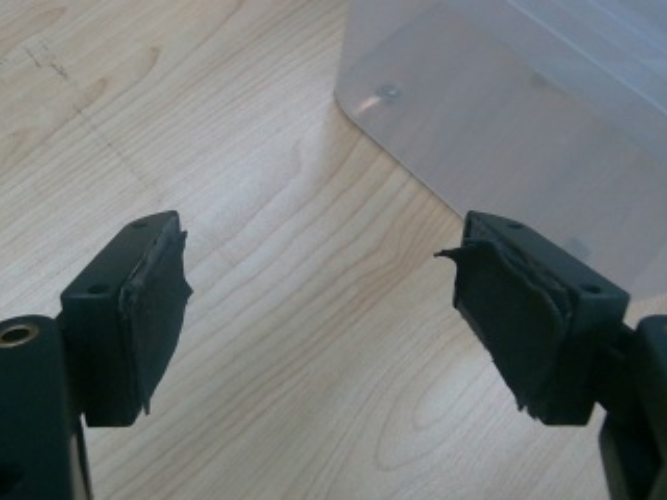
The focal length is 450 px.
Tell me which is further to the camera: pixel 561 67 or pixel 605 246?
pixel 605 246

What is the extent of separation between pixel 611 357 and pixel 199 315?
0.153 m

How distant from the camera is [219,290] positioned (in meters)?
0.194

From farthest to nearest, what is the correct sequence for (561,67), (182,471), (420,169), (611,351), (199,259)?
(420,169) > (199,259) > (182,471) > (561,67) > (611,351)

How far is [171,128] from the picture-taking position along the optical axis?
0.724ft

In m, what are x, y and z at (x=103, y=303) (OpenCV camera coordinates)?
(-0.036, 0.008, 0.067)

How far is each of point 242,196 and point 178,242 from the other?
11.7 cm

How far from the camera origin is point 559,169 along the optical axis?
0.546 ft

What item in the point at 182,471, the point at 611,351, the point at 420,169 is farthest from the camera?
the point at 420,169

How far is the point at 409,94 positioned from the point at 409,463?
149 mm

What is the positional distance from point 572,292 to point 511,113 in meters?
0.107

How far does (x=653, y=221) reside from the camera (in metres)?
0.151

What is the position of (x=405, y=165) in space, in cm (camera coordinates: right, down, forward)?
(3.4, -4.1, 22.5)

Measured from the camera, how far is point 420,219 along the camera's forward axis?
218 mm

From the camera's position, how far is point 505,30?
135 mm

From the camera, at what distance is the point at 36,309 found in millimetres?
182

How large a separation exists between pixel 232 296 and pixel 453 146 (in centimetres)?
11.3

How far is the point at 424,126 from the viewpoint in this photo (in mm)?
199

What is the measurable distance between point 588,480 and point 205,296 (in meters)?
0.170

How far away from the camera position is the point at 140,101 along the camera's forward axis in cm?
22.4

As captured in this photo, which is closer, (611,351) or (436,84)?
(611,351)

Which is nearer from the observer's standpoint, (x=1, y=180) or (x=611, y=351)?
(x=611, y=351)

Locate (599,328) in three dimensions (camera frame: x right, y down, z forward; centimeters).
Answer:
(4.2, 1.2, 7.5)
